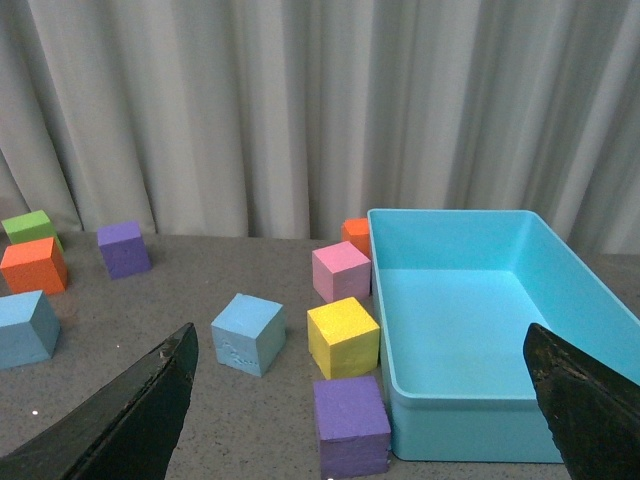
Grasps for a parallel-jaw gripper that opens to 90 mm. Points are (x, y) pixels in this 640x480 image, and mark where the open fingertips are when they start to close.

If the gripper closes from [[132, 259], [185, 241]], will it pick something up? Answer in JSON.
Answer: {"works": false, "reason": "slips"}

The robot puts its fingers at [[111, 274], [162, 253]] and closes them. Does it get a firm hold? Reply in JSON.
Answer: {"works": false, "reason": "misses"}

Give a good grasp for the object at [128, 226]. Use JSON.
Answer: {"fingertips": [[95, 256], [150, 242]]}

